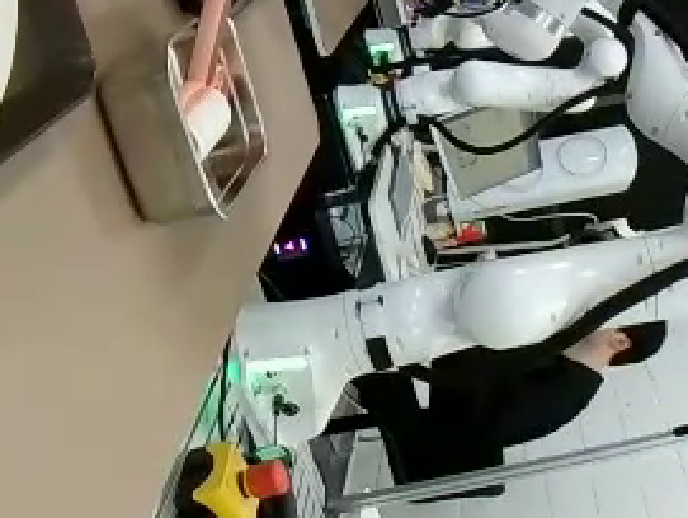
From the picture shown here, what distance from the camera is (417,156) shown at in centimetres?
293.3

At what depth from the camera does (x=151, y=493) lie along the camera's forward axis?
532 mm

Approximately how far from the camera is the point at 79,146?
1.783 feet

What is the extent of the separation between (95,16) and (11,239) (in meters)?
0.215

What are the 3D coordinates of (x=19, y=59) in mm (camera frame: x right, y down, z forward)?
(-177, -108, 474)

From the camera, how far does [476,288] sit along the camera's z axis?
3.558 ft

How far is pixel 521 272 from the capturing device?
107.1 centimetres

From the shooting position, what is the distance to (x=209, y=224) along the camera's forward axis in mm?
741

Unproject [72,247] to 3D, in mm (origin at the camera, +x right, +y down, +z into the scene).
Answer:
(-154, -7, 508)

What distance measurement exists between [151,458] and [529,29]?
2.987 ft

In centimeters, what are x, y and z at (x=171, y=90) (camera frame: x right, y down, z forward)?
(-10.7, -10.4, 55.7)

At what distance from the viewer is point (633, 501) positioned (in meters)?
3.614

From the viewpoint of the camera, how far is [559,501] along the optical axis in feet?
12.316

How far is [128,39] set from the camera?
64.7cm

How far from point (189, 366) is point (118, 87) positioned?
0.645ft
